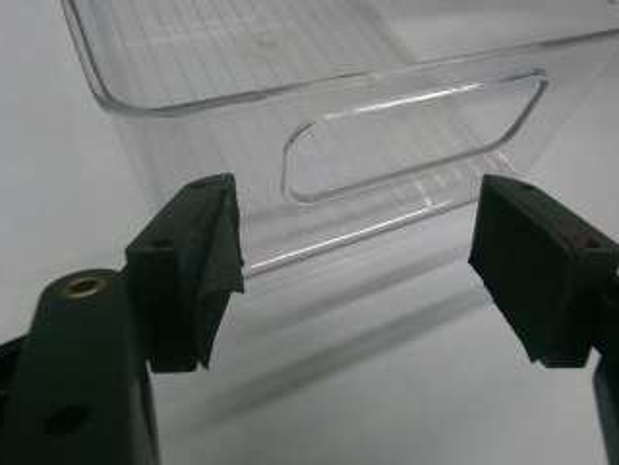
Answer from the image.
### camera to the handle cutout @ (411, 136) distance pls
roughly 7.7 inches

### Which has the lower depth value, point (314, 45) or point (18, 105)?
point (18, 105)

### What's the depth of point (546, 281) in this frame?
roughly 3.1 inches

